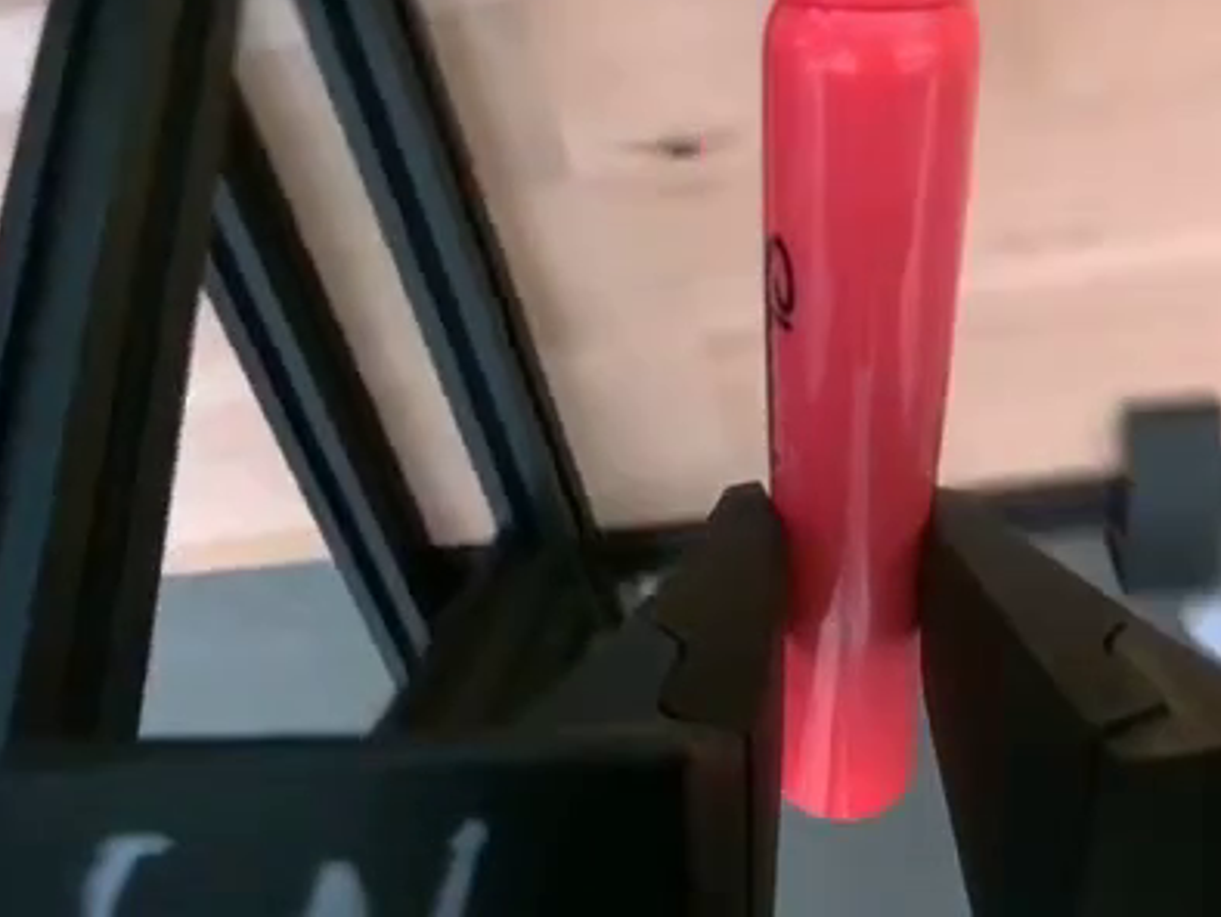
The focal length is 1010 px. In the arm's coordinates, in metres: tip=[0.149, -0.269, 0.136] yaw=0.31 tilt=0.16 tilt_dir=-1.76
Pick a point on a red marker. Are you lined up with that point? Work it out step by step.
Red marker: pixel (869, 267)
Where the gripper would land: (857, 543)
Error right in the image ≈ 0.000 m
Error up in the image ≈ 0.038 m
Image right, in the arm's axes = (cos(yaw), sin(yaw)) = (cos(0.31), sin(0.31)) = (0.952, 0.305)
Image up, in the arm's axes = (-sin(yaw), cos(yaw)) = (-0.305, 0.952)
Move = error right × image right + error up × image up = 0.000 × (0.952, 0.305) + 0.038 × (-0.305, 0.952) = (-0.012, 0.036) m
Goal = tip + move = (0.149, -0.269) + (-0.012, 0.036) = (0.137, -0.233) m
Distance to move = √((-0.012)² + 0.036²) = 0.038 m
Lined up (within 0.02 m)? 0.038 ≥ 0.02, so no
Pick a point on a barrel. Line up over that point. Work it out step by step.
Barrel: pixel (847, 472)
Where the gripper would land: (857, 543)
Error right in the image ≈ -0.002 m
Error up in the image ≈ 0.020 m
Image right, in the arm's axes = (cos(yaw), sin(yaw)) = (cos(0.31), sin(0.31)) = (0.952, 0.305)
Image up, in the arm's axes = (-sin(yaw), cos(yaw)) = (-0.305, 0.952)
Move = error right × image right + error up × image up = -0.002 × (0.952, 0.305) + 0.020 × (-0.305, 0.952) = (-0.008, 0.018) m
Goal = tip + move = (0.149, -0.269) + (-0.008, 0.018) = (0.141, -0.251) m
Distance to move = √((-0.008)² + 0.018²) = 0.01970 m
Lined up to begin with (within 0.02 m)? 0.01970 < 0.02, so yes
